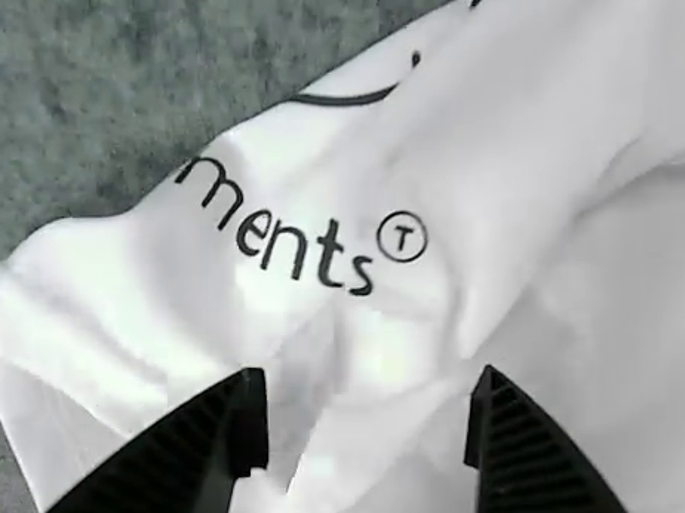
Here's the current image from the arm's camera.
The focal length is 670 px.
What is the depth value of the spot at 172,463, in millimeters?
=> 100 millimeters
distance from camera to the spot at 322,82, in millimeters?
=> 170 millimeters
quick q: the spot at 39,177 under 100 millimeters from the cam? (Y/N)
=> N
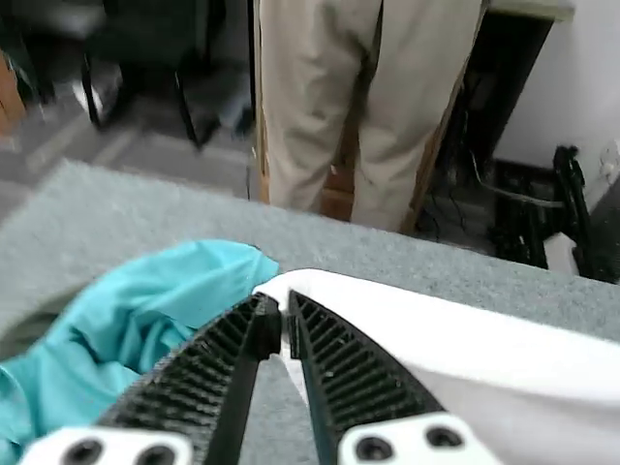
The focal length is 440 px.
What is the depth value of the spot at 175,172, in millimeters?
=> 1639 millimeters
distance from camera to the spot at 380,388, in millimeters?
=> 89 millimeters
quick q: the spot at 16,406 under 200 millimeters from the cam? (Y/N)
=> N
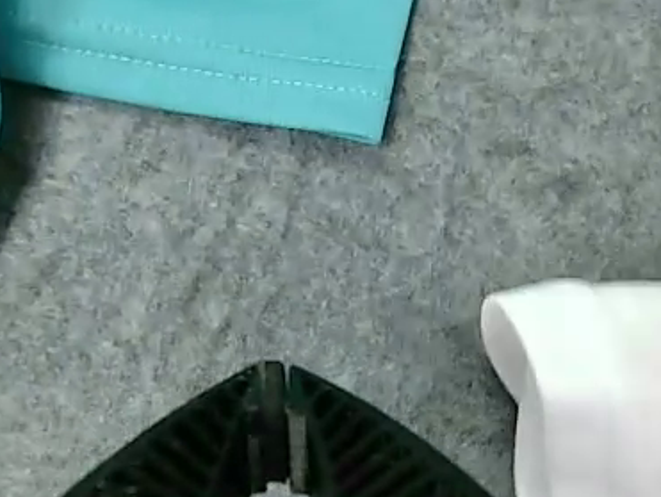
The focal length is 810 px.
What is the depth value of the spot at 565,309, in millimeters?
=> 176 millimeters
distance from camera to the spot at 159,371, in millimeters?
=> 189 millimeters
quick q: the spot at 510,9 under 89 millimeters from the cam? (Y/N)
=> N
